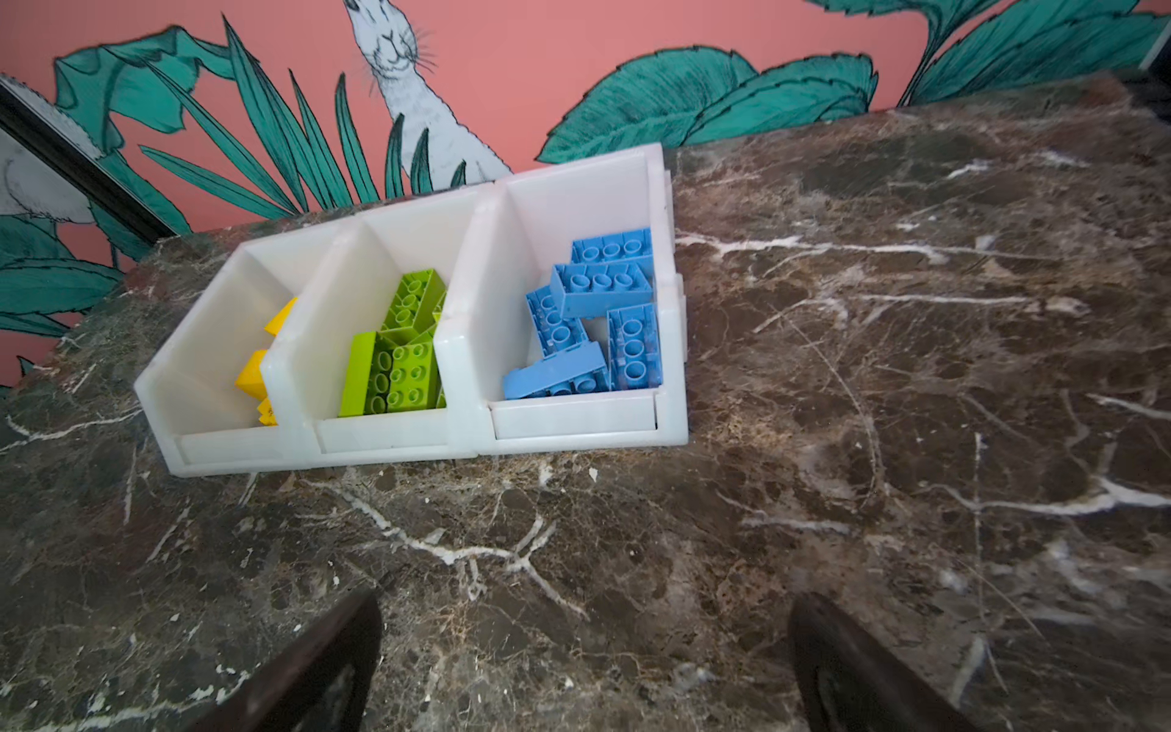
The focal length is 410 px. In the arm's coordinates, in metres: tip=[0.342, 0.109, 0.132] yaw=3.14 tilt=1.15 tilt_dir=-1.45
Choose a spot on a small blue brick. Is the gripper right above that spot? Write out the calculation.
Small blue brick: pixel (587, 288)
Going straight down, the gripper lands at: (645, 666)
Offset right in the image: about -0.010 m
Offset up in the image: about 0.190 m
Image right, in the arm's axes = (cos(yaw), sin(yaw)) = (cos(3.14), sin(3.14)) = (-1.000, 0.002)
Image up, in the arm's axes = (-sin(yaw), cos(yaw)) = (-0.002, -1.000)
Move = offset right * image right + offset up * image up = -0.010 * (-1.000, 0.002) + 0.190 * (-0.002, -1.000) = (0.010, -0.190) m
Target = tip + move = (0.342, 0.109) + (0.010, -0.190) = (0.352, -0.081) m
Length of the move = sqrt(0.010^2 + (-0.190)^2) = 0.190 m
Lined up (within 0.02 m)? 0.190 >= 0.02, so no
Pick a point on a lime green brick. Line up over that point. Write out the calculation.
Lime green brick: pixel (421, 291)
Going straight down, the gripper lands at: (645, 666)
Offset right in the image: about -0.158 m
Offset up in the image: about 0.252 m
Image right, in the arm's axes = (cos(yaw), sin(yaw)) = (cos(3.14), sin(3.14)) = (-1.000, 0.002)
Image up, in the arm's axes = (-sin(yaw), cos(yaw)) = (-0.002, -1.000)
Move = offset right * image right + offset up * image up = -0.158 * (-1.000, 0.002) + 0.252 * (-0.002, -1.000) = (0.157, -0.252) m
Target = tip + move = (0.342, 0.109) + (0.157, -0.252) = (0.499, -0.143) m
Length of the move = sqrt(0.157^2 + (-0.252)^2) = 0.297 m
Lined up already (within 0.02 m)? 0.297 >= 0.02, so no
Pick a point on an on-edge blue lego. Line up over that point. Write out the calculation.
On-edge blue lego: pixel (615, 247)
Going straight down, the gripper lands at: (645, 666)
Offset right in the image: about 0.009 m, after correcting for the viewing angle (in raw pixels, the point is left of the landing spot)
Offset up in the image: about 0.245 m
Image right, in the arm's axes = (cos(yaw), sin(yaw)) = (cos(3.14), sin(3.14)) = (-1.000, 0.002)
Image up, in the arm's axes = (-sin(yaw), cos(yaw)) = (-0.002, -1.000)
Move = offset right * image right + offset up * image up = 0.009 * (-1.000, 0.002) + 0.245 * (-0.002, -1.000) = (-0.009, -0.245) m
Target = tip + move = (0.342, 0.109) + (-0.009, -0.245) = (0.333, -0.136) m
Length of the move = sqrt((-0.009)^2 + (-0.245)^2) = 0.245 m
Lined up already (within 0.02 m)? 0.245 >= 0.02, so no
